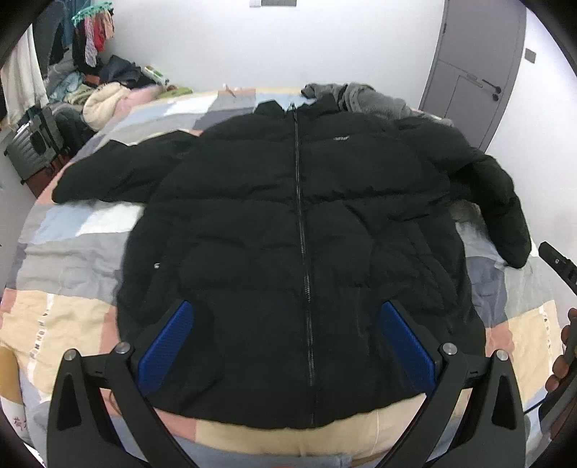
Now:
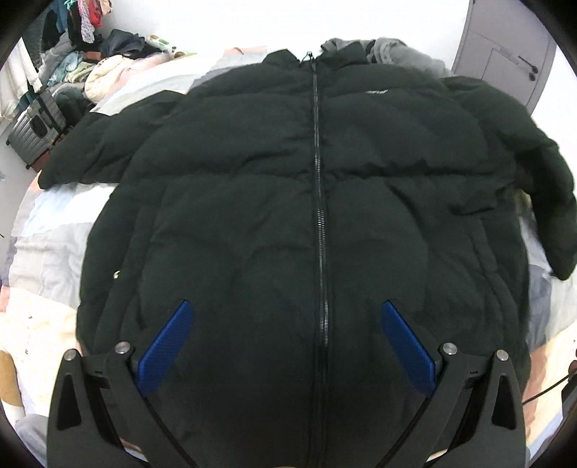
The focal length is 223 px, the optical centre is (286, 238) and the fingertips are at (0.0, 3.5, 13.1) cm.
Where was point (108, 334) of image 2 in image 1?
[150, 308]
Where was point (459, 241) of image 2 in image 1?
[397, 237]
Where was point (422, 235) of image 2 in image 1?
[368, 235]
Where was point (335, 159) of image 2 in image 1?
[310, 189]
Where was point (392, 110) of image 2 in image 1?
[350, 152]
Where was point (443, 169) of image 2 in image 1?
[385, 191]
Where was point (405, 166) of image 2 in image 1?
[358, 192]
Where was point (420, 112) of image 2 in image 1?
[371, 151]
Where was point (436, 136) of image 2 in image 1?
[381, 168]
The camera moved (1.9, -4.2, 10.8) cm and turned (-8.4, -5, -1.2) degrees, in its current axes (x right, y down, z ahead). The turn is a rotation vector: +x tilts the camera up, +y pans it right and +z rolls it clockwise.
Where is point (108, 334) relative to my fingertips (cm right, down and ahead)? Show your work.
Match in image 1: (150, 308)
Lens distortion: too large to triangulate
Depth by eye ~ 14.1 cm
Right of the camera ~ -16.4 cm
Down from the camera ~ 8.9 cm
From the fingertips = (right, down, depth) - fingertips = (-16.4, 8.9, 14.1) - (0.0, 3.5, 13.1) = (-16.4, 5.4, 1.0) cm
Is that point where the fingertips would close? no
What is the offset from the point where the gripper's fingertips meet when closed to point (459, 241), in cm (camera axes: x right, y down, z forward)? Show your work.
Match in image 1: (397, 237)
Lens distortion: too large to triangulate
Depth by eye ~ 16.7 cm
Right of the camera ~ 16.8 cm
Down from the camera ~ 0.3 cm
From the fingertips = (right, down, depth) - fingertips = (16.8, 0.3, 16.7) - (0.0, 3.5, 13.1) = (16.8, -3.2, 3.6) cm
Is that point where the fingertips would close? no
